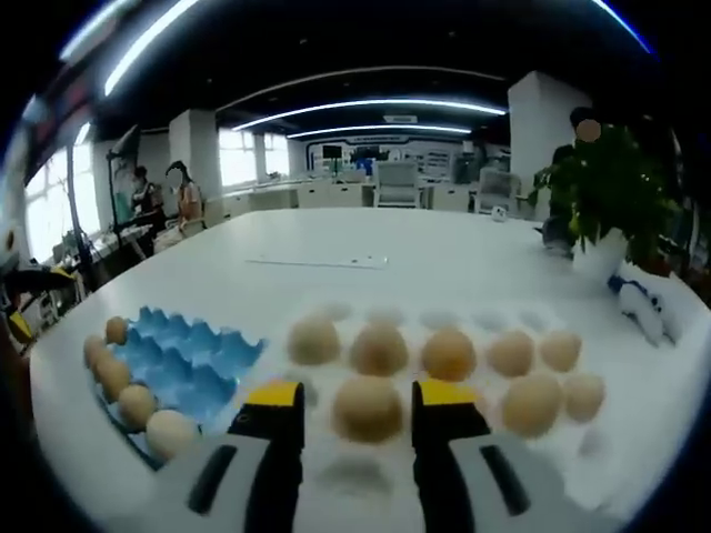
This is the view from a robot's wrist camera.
1. I need to know which of the egg at (368, 408) and the surface at (327, 152) is farther from the camera.
surface at (327, 152)
2. So is the surface at (472, 358) further from the camera than 35 centimeters, would you say?
no
3. What's the distance to the surface at (420, 322) from the camera position, in centimetres?
20
